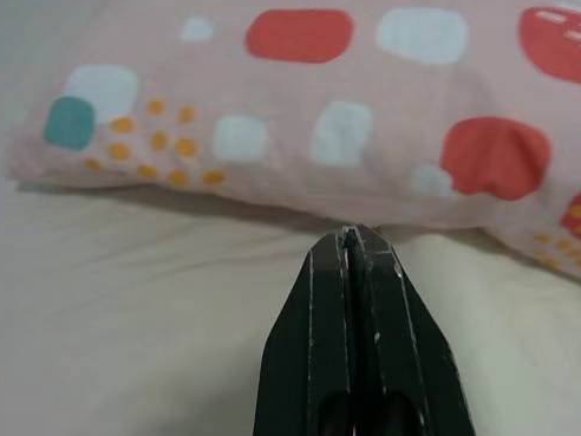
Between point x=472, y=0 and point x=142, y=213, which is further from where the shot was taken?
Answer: point x=142, y=213
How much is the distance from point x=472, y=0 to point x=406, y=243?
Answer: about 0.174 meters
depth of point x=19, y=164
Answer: about 0.416 meters
